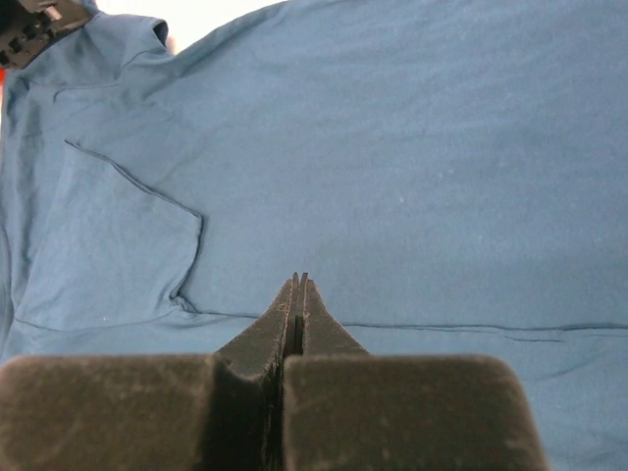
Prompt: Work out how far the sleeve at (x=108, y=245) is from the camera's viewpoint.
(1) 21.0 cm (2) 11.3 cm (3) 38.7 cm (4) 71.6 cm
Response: 3

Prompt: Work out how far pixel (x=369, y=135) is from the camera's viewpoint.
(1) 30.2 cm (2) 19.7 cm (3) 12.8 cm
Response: 1

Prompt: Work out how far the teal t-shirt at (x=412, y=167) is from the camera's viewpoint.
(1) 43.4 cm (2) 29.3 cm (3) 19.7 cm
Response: 2

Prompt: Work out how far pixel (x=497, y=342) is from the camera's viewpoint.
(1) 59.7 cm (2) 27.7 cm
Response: 2

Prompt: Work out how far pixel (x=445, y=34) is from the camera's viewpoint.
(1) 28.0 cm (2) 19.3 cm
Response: 1

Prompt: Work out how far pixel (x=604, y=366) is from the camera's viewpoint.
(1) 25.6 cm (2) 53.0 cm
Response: 1

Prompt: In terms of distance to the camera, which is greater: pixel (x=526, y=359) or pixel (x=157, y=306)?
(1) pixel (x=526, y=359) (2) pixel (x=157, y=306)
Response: 2

